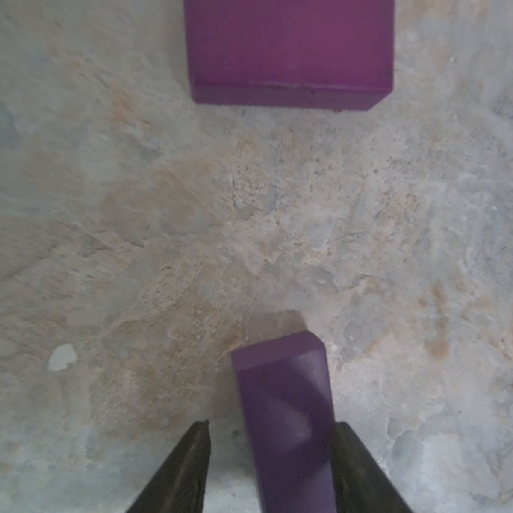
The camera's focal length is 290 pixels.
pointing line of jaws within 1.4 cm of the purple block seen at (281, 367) No
